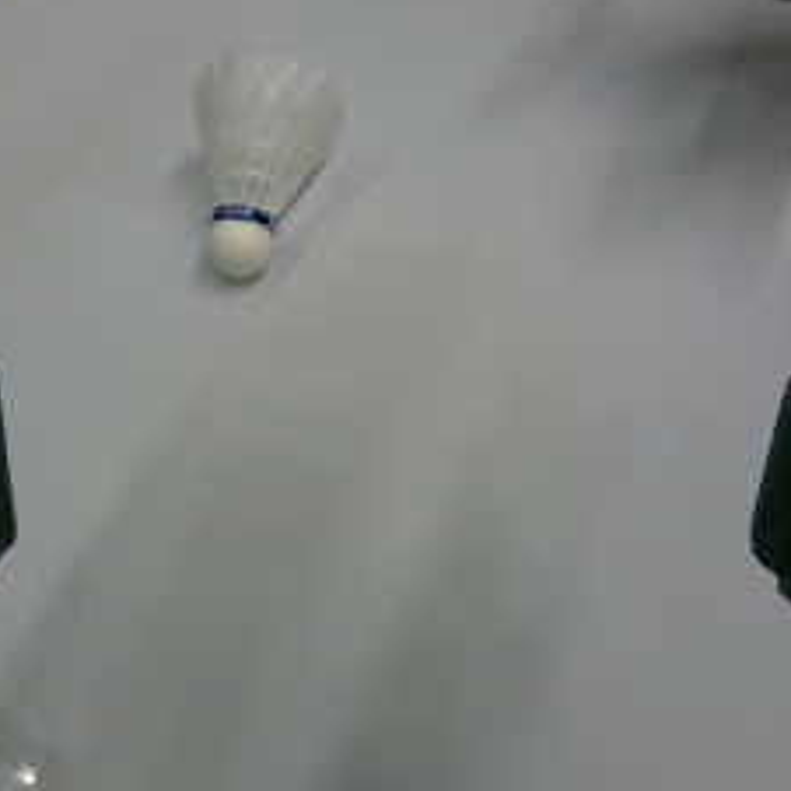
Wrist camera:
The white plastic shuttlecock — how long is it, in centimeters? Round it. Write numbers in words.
Seven centimetres.
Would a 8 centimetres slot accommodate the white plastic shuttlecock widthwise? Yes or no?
Yes.
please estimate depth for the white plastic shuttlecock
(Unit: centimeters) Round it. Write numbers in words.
Twenty-nine centimetres.
